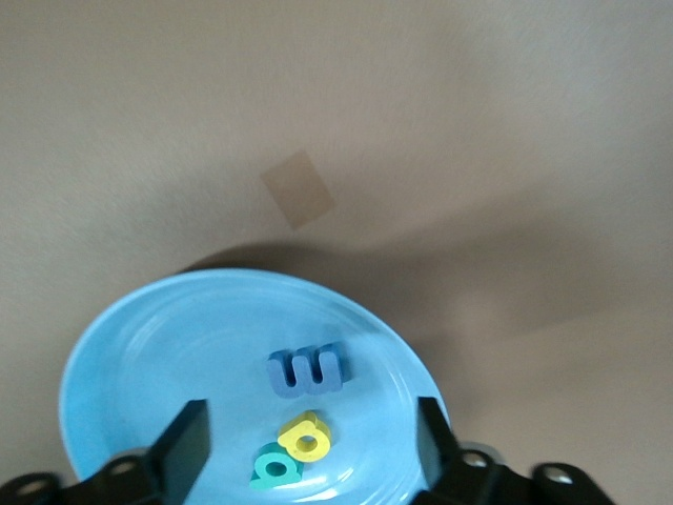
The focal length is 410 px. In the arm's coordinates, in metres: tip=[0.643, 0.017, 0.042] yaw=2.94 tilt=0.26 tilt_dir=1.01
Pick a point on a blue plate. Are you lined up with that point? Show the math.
Blue plate: pixel (192, 336)
Where the gripper would land: (325, 358)
Error right in the picture ~ -0.068 m
Error up in the picture ~ 0.009 m
Picture right, in the arm's axes = (cos(yaw), sin(yaw)) = (cos(2.94), sin(2.94)) = (-0.980, 0.200)
Picture up, in the arm's axes = (-sin(yaw), cos(yaw)) = (-0.200, -0.980)
Move = error right * picture right + error up * picture up = -0.068 * (-0.980, 0.200) + 0.009 * (-0.200, -0.980) = (0.065, -0.022) m
New position = tip + move = (0.643, 0.017) + (0.065, -0.022) = (0.708, -0.005) m
Length of the move = sqrt(0.065**2 + (-0.022)**2) = 0.069 m
Lined up (within 0.02 m)? 0.069 >= 0.02, so no
